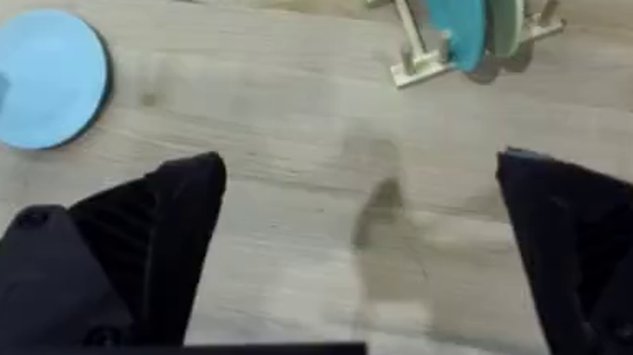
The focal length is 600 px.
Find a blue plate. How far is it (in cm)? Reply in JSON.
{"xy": [41, 68], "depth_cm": 48.8}
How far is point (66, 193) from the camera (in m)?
0.47
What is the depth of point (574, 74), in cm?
43.8
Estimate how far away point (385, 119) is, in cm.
45.1
